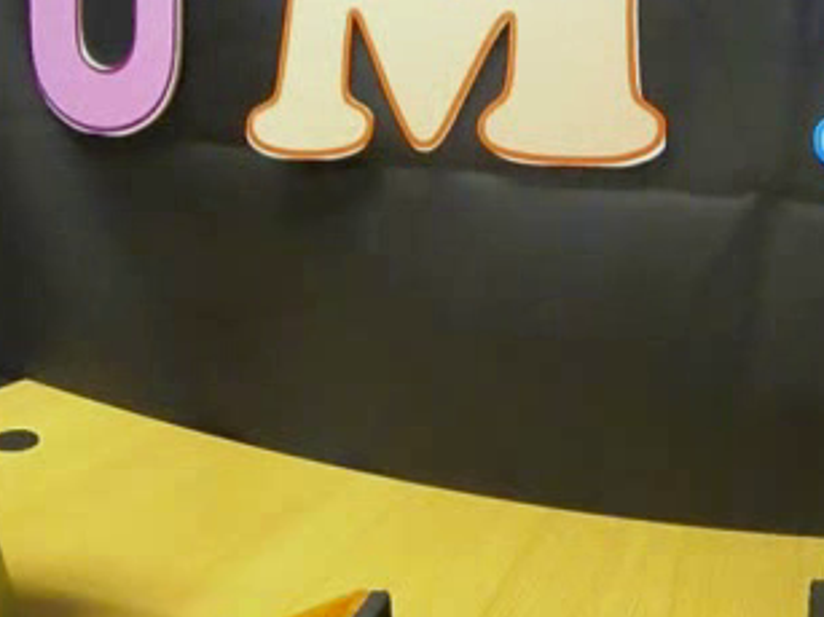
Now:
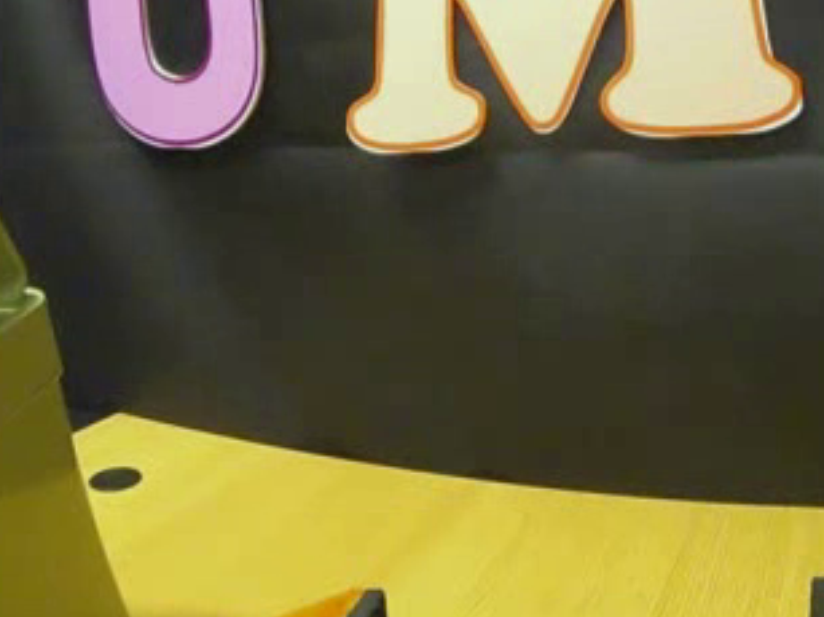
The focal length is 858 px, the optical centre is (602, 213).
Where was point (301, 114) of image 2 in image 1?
[211, 113]
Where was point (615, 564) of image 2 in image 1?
[453, 558]
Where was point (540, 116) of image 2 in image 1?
[422, 135]
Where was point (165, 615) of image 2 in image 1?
[40, 569]
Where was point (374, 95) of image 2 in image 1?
[273, 102]
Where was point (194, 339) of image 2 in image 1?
[93, 315]
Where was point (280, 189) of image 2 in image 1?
[184, 182]
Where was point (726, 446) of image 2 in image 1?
[570, 457]
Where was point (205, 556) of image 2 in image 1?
[87, 518]
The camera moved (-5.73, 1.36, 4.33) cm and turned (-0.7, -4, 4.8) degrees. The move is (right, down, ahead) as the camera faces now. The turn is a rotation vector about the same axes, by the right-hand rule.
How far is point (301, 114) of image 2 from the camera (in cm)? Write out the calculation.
In image 1: (211, 113)
Lens distortion: too large to triangulate
Estimated depth ≈ 69.6 cm
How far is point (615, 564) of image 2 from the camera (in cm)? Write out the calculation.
In image 1: (453, 558)
Lens distortion: too large to triangulate
Estimated depth ≈ 57.6 cm
